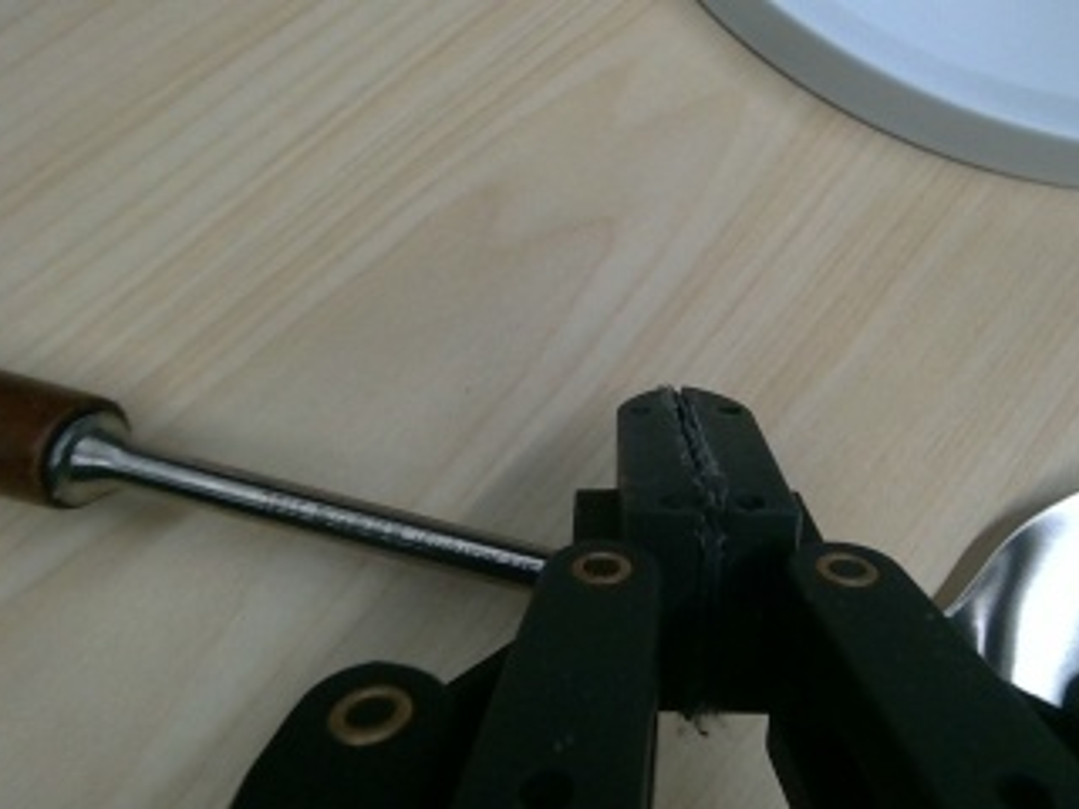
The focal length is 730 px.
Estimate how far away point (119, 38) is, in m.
0.146
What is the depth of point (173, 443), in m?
0.121
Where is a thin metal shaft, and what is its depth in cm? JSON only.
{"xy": [99, 463], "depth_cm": 10.9}
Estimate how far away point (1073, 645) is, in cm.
11.8
